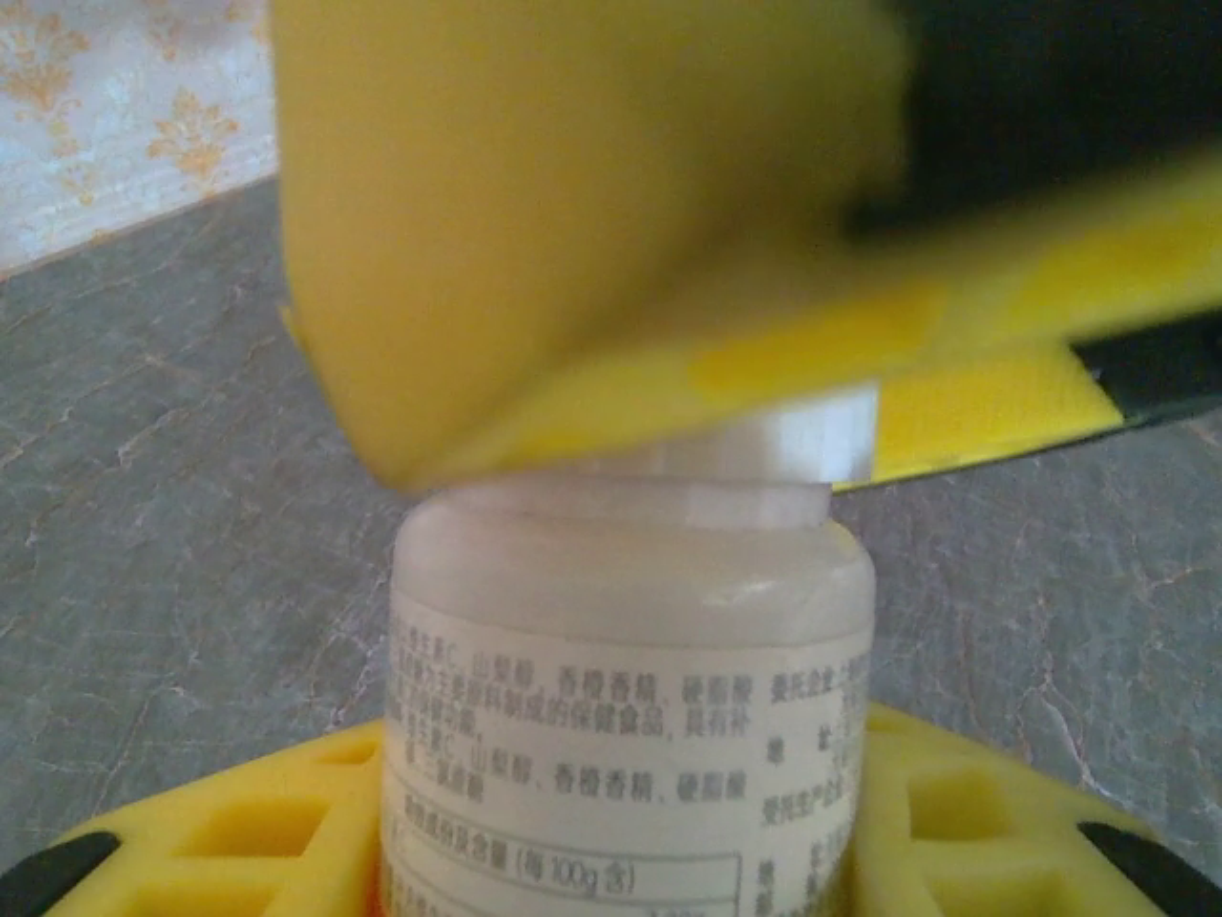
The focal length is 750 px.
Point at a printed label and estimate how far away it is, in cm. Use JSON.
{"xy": [569, 778], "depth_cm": 5.3}
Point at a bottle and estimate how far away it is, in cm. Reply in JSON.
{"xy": [625, 717], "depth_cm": 5.2}
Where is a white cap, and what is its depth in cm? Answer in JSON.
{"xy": [812, 440], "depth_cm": 5.9}
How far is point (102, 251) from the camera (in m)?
0.428
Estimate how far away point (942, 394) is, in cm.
8.6
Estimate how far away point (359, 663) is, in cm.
28.3
